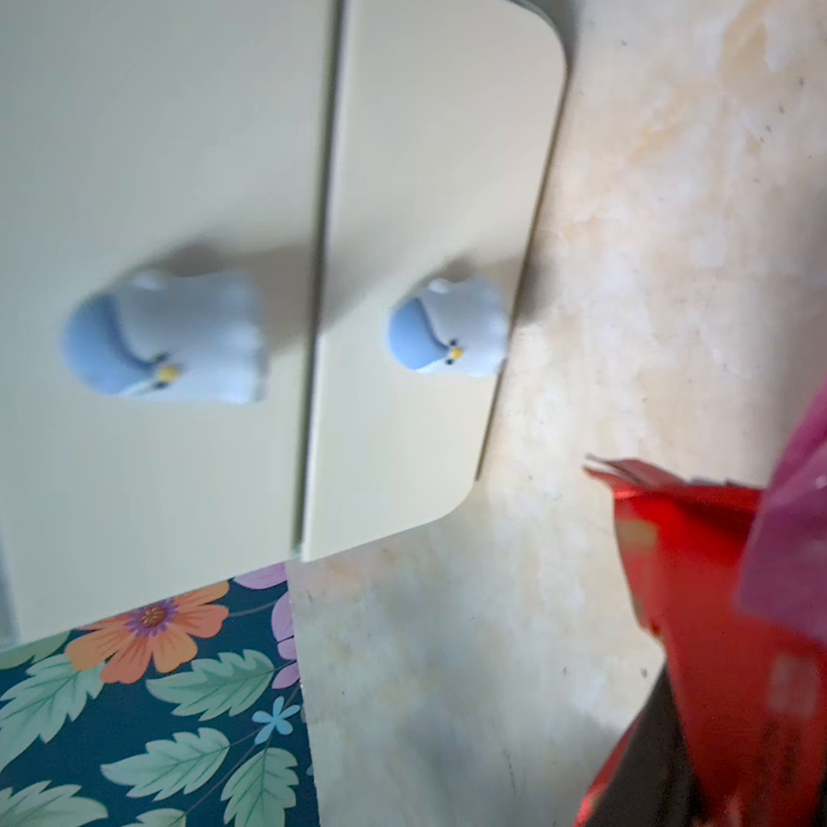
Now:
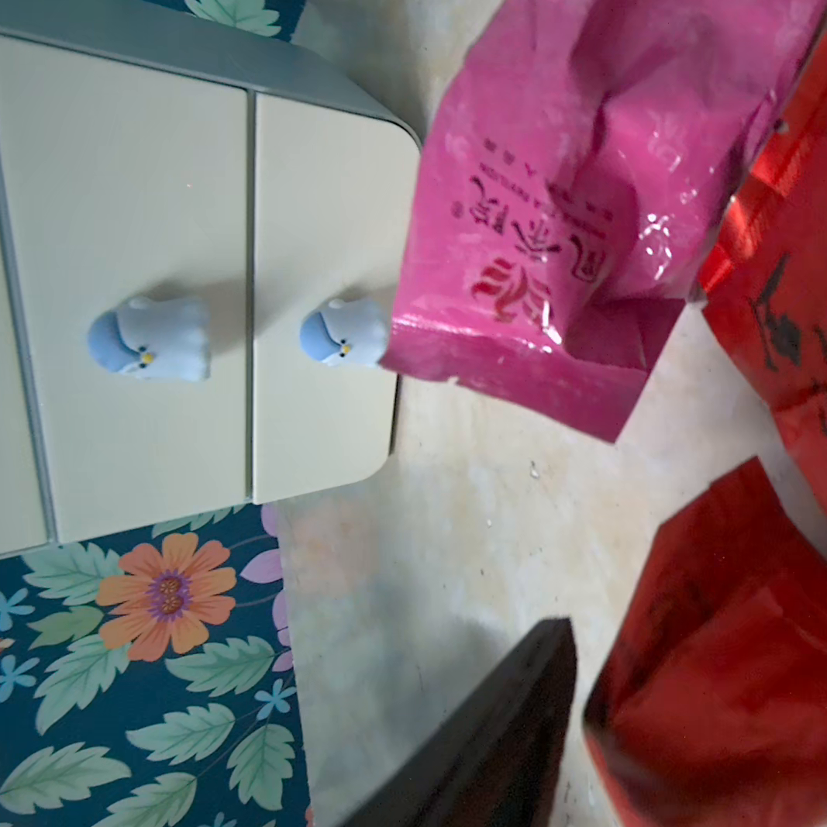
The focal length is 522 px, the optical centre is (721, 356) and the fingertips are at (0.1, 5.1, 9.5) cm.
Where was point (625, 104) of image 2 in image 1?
out of view
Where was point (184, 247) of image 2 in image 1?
[224, 190]
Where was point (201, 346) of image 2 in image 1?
[253, 353]
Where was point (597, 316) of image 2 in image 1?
out of view
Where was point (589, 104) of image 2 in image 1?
out of view
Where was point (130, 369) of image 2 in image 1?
[139, 390]
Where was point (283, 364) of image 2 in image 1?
[358, 372]
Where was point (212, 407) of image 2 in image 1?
[256, 437]
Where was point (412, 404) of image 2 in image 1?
[517, 420]
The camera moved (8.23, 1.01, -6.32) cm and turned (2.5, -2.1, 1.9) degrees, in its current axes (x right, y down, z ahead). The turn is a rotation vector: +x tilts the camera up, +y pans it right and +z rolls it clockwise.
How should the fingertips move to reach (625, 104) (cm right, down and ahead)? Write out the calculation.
Same point in image 1: out of view, so can't triangulate
Depth by eye ~ 9.2 cm
Right of the camera ~ -1.7 cm
Down from the camera ~ -4.2 cm
Offset = (right, down, depth) - fingertips = (-1.7, -4.2, 9.2) - (0.1, 5.1, 9.5) = (-1.8, -9.3, -0.3) cm
Between the fingers? no
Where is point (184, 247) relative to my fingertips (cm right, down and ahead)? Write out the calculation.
Same point in image 1: (224, 190)
Lens distortion: small
Without the rotation = (224, 190) rotated by (-2.5, 2.1, -1.9) degrees = (260, 235)
Disparity in x = 260 - 184 = 76 px
Pixels from centre = 260 - 721 = -461 px
Depth = (focal length * move right - pixels from centre * move ahead) / disparity = (522 * 8.23 - (-461) * (-6.32)) / 76 = (4296.06 - 2913.52) / 76 = 1382.54 / 76 = 18.2 cm
Right of the camera ~ -18.9 cm
Down from the camera ~ -3.6 cm
Offset = (right, down, depth) - fingertips = (-18.9, -3.6, 18.2) - (0.1, 5.1, 9.5) = (-19.0, -8.7, 8.7) cm
Between the fingers? no
